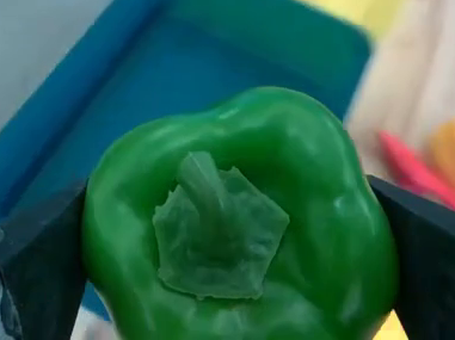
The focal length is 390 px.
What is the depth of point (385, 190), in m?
0.094
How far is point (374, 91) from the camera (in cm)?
33.1
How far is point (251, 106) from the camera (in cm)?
8.8
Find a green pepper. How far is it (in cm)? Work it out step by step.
Location: (240, 233)
Opposite edges: (84, 213), (382, 213)
Span in the image = 382 - 84 = 298 px
Actual span ≈ 6.5 cm
Distance = focal length * actual span / span in the image = 390 * 6.5 / 298 = 8.5 cm
